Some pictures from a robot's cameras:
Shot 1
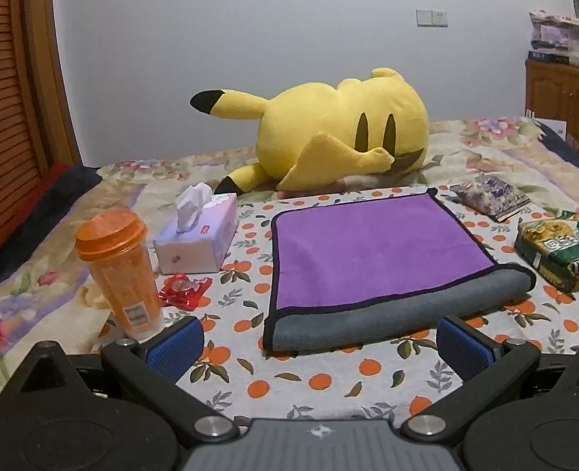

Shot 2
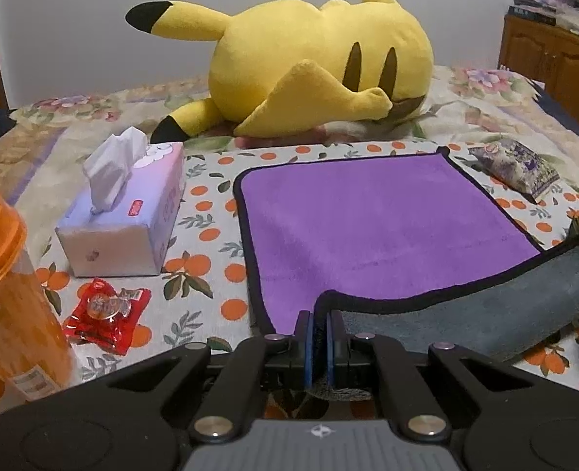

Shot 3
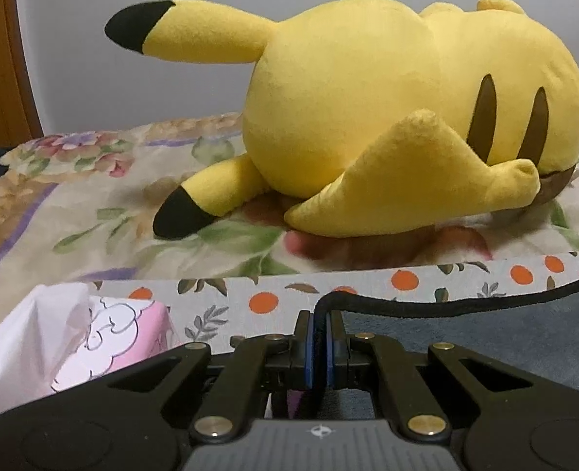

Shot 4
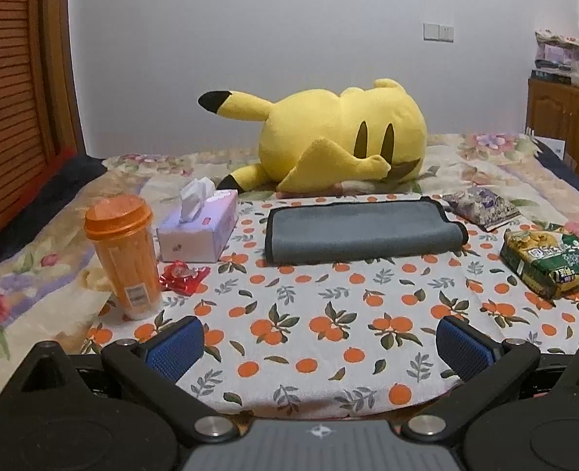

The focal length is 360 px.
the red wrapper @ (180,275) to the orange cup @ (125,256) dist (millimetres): 111
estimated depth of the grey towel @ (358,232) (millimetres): 541
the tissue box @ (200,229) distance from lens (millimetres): 504
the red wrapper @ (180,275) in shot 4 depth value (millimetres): 470
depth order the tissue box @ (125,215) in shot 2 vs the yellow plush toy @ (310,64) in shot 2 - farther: yellow plush toy
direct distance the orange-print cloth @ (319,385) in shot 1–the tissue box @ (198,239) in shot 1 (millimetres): 261
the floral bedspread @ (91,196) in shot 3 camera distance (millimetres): 449
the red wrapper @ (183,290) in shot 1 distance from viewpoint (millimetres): 444
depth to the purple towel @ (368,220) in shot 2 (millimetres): 355
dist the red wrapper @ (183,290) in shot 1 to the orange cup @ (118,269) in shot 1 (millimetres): 117
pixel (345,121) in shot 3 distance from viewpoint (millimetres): 275
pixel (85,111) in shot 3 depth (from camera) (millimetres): 1343
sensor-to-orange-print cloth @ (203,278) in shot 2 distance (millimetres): 297
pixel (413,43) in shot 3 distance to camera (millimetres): 284
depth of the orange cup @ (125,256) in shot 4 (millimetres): 369
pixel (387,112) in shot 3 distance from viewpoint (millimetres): 273
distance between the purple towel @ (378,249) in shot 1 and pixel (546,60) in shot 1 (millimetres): 1809
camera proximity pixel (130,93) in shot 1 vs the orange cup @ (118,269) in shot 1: orange cup @ (118,269) in shot 1
